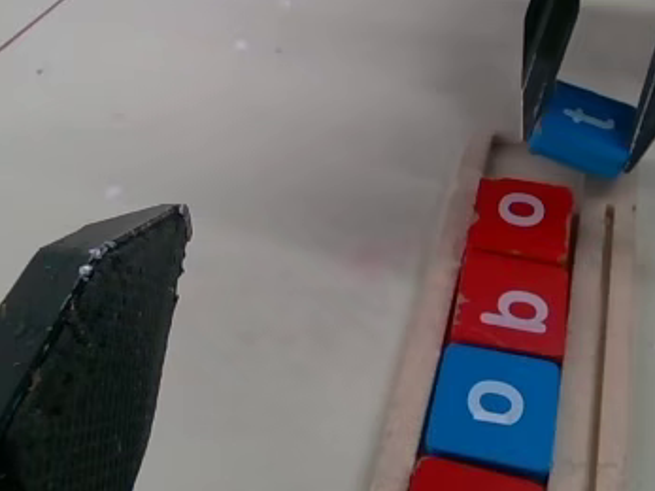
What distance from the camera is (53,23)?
1.083ft

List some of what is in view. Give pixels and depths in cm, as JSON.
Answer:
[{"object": "wooden tray", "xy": [614, 346], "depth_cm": 20.6}]

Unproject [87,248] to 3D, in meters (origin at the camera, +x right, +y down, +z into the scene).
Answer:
(-0.025, 0.000, 0.079)

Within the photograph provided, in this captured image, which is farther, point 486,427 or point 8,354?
point 486,427

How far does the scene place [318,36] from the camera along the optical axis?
1.018 feet

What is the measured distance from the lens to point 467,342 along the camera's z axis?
20.9cm

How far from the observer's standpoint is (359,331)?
0.220 metres

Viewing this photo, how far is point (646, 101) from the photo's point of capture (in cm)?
22.7

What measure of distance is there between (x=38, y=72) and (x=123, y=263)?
0.256 meters

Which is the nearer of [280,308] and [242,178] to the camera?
[280,308]

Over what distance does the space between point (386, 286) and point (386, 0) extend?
0.508 ft

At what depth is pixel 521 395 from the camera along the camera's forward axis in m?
0.196

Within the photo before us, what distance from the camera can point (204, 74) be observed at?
0.299 meters

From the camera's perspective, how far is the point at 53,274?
0.074 meters

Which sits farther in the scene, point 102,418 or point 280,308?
point 280,308

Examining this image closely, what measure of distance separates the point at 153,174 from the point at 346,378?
0.347 feet

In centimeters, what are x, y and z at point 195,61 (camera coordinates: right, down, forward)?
(-5.4, -7.6, 30.5)

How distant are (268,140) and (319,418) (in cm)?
11.1
